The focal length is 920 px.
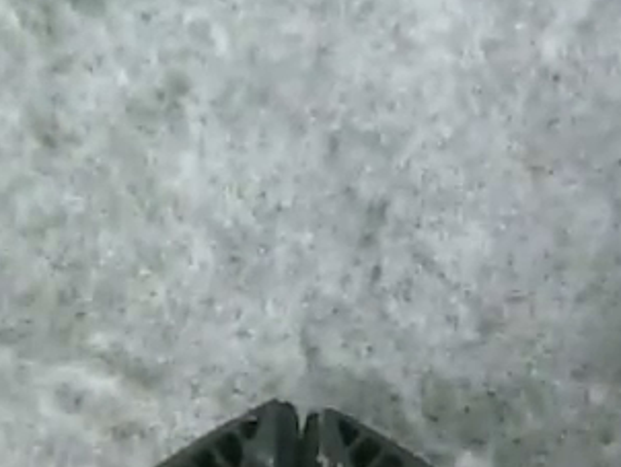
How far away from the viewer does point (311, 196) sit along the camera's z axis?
13.6 cm

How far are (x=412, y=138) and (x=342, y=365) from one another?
3.5 centimetres

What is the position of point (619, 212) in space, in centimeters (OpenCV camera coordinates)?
(4.8, -0.3, 14.1)

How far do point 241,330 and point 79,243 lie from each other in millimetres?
25

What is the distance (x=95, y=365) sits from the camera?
5.12 inches

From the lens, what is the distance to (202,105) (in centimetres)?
13.6

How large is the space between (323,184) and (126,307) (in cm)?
3.3

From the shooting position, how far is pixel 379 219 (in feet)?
0.448

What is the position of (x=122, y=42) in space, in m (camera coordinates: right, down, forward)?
(-0.026, -0.027, 0.135)

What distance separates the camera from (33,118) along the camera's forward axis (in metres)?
0.133

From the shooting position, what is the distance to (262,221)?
135 millimetres

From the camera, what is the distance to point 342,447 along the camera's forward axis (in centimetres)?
11.6

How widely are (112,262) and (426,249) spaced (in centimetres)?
4.5

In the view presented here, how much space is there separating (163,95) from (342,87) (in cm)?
2.6

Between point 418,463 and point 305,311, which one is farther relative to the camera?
point 305,311

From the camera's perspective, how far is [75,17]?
135 mm

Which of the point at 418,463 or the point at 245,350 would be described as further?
the point at 245,350

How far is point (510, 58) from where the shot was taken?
0.141 meters

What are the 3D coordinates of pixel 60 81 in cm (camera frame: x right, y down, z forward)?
(-3.5, -2.1, 13.4)

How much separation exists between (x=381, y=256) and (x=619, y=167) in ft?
0.132
